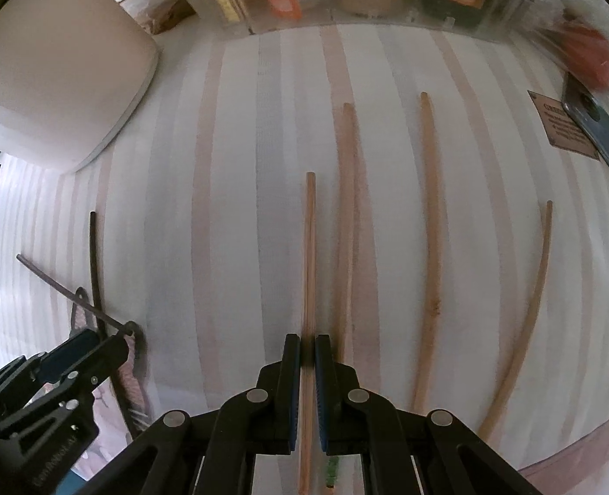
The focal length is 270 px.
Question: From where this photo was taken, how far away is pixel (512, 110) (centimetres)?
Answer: Maybe 13.2 cm.

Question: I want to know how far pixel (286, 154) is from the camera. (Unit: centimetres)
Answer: About 14.9 cm from the camera.

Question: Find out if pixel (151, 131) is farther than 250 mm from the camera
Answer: No

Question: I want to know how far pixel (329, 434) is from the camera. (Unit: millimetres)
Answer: I'd say 61 mm.

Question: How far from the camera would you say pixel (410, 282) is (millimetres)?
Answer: Depth: 136 mm.

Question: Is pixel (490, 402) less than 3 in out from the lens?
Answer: No

